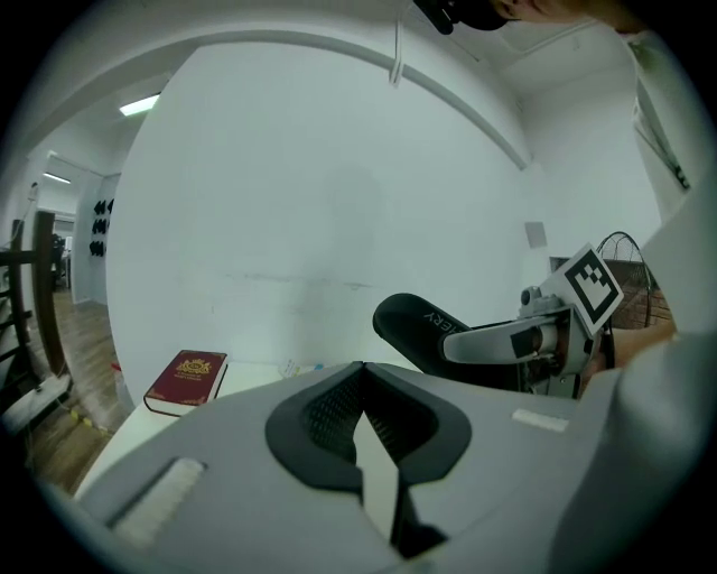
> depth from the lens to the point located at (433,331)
6.9 in
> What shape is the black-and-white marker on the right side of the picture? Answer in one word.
Square
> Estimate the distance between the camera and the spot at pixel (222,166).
14.7 in
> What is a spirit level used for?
Checking whether a surface is level
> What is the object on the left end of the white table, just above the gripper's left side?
It is a dark red hardcover book with a gold emblem on its cover.
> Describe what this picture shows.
A wide-angle view from a gripper shows a white table against a white wall, with a dark red book on the left and another hand-held gripper with a black-and-white marker on the right.
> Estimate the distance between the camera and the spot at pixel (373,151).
20.4 in
